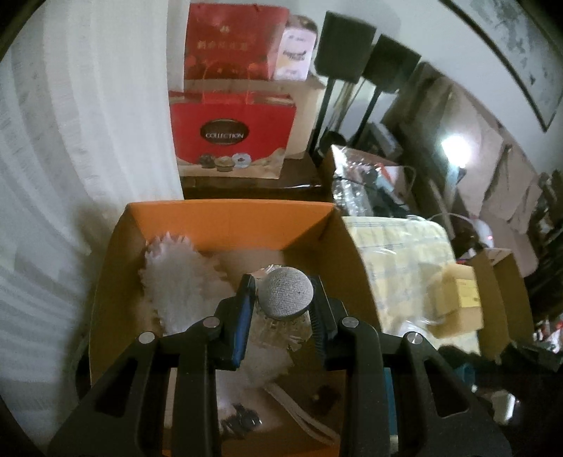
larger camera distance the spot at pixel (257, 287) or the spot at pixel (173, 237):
The spot at pixel (173, 237).
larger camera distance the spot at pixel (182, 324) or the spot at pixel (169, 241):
The spot at pixel (169, 241).
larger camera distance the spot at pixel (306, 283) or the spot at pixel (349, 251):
The spot at pixel (349, 251).
